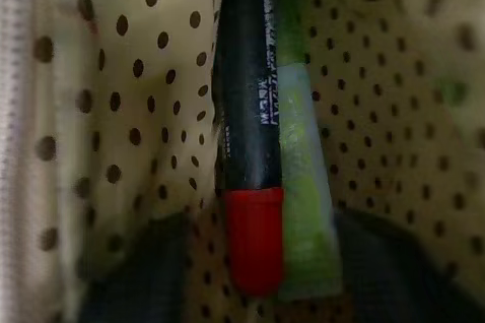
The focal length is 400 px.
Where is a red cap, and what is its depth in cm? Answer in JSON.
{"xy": [253, 211], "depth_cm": 11.7}
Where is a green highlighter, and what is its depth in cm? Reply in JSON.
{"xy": [312, 255], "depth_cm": 12.1}
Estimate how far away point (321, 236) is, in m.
0.121
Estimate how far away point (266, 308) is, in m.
0.127
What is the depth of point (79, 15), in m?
0.065
